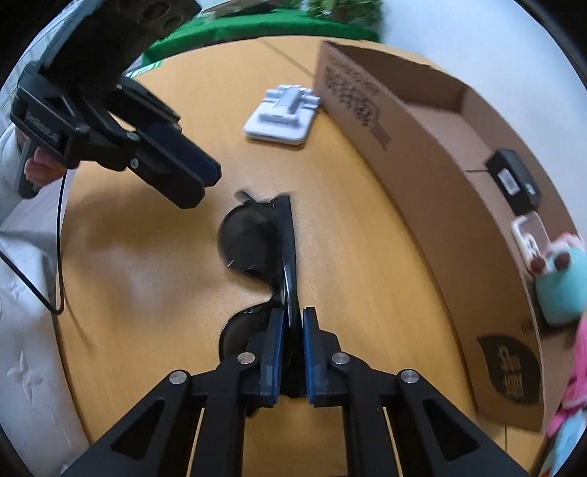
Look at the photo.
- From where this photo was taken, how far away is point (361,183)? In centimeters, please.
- Roughly 20.3 cm
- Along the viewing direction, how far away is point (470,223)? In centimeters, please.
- Roughly 11.2 cm
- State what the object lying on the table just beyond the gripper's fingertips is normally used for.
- shielding the eyes from sunlight
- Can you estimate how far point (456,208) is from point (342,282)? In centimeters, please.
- Roughly 10.0 cm
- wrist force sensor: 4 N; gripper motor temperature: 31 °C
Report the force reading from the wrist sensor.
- 4 N
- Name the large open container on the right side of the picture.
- a cardboard box
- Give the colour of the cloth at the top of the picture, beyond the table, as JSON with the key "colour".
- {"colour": "green"}
